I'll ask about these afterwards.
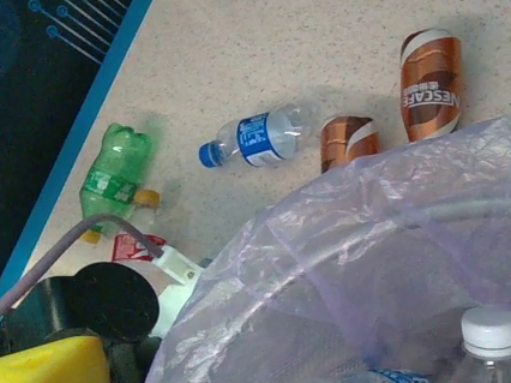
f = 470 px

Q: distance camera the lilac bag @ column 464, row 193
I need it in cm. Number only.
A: 14.5
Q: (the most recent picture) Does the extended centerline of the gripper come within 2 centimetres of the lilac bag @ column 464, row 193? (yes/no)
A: No
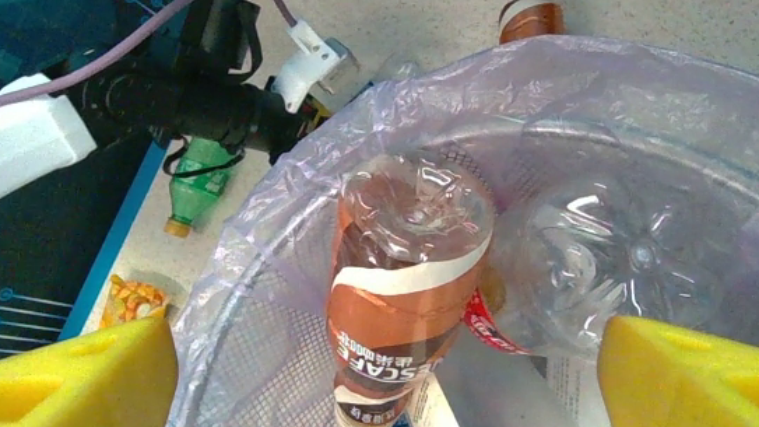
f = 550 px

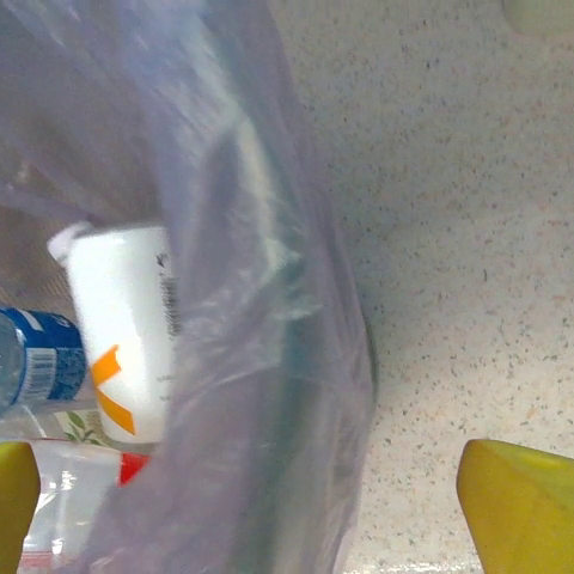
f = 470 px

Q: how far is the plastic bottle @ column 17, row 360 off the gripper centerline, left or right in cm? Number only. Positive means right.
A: -12.3
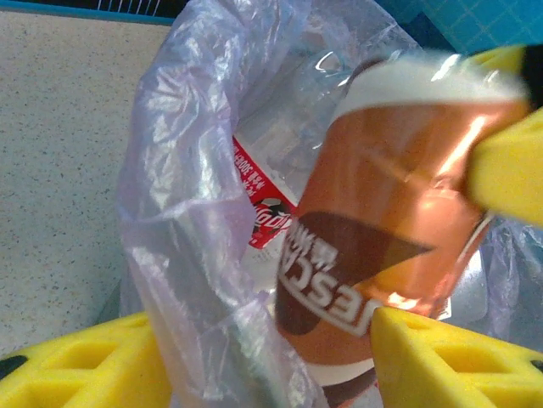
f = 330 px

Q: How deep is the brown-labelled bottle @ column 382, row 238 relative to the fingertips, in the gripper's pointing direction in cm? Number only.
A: 0.6
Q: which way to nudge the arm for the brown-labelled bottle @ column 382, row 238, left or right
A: right
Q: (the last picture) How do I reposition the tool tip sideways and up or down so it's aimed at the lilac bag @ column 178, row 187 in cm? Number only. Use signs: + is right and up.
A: [-2.1, 4.4]
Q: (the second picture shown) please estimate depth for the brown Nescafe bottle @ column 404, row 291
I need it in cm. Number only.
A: 18.4
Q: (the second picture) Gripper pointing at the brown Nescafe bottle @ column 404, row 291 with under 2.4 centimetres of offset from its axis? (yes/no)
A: No
